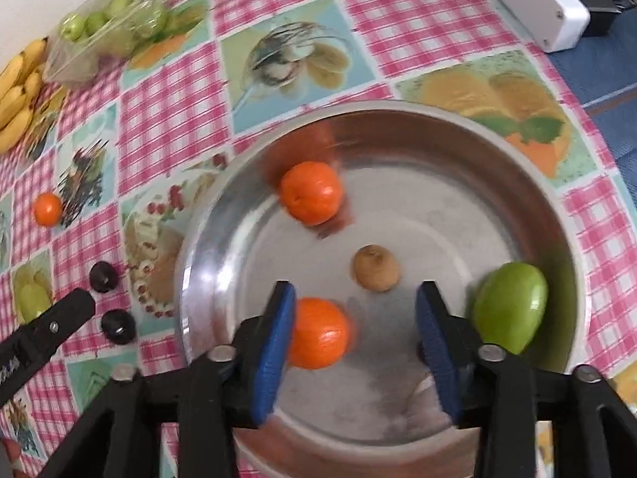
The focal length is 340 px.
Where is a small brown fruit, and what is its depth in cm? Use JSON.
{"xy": [375, 267], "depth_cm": 17.4}
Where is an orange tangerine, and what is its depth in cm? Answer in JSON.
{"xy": [319, 333], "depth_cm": 15.7}
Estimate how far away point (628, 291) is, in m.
0.16
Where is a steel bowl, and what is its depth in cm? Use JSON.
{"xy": [536, 178], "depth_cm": 16.4}
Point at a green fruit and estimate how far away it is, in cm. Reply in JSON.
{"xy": [511, 307], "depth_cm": 14.8}
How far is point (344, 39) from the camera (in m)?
0.25
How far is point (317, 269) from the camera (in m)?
0.20
